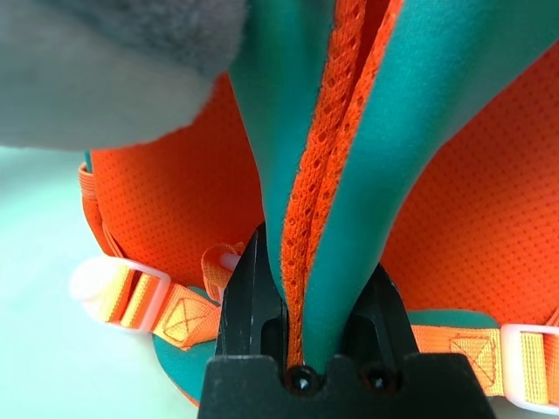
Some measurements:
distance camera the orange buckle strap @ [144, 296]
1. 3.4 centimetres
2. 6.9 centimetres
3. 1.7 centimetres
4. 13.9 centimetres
4
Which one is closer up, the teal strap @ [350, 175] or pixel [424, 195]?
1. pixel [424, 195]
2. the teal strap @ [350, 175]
2
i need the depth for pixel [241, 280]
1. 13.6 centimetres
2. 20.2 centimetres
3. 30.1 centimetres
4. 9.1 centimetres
4
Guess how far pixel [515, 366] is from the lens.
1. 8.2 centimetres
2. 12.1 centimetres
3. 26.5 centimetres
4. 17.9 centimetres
2
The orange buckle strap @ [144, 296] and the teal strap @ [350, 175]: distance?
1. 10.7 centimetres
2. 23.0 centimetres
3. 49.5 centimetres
1
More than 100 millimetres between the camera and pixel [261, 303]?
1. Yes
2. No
2
